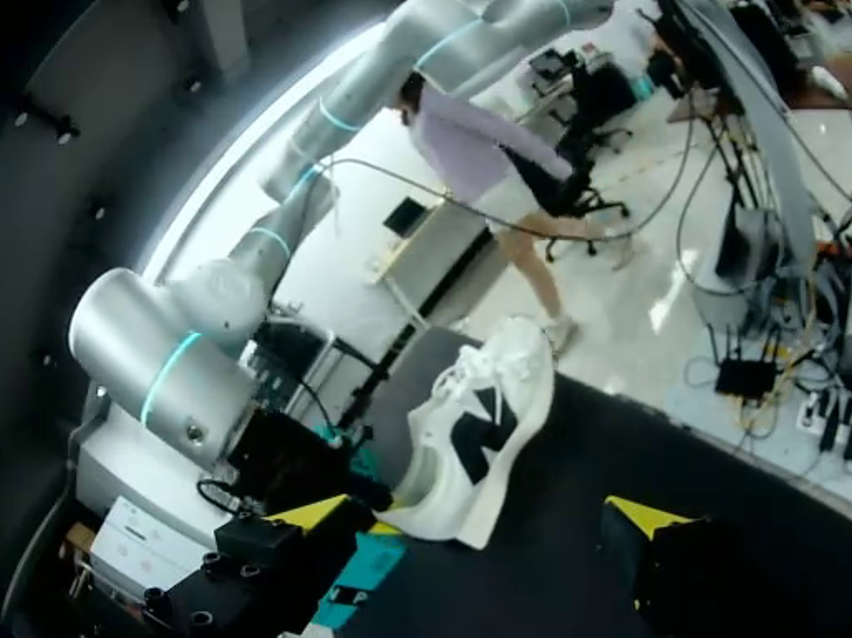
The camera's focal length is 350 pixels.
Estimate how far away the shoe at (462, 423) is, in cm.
38.3
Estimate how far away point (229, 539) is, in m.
0.06
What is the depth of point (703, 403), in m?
0.95
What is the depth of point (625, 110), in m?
3.12
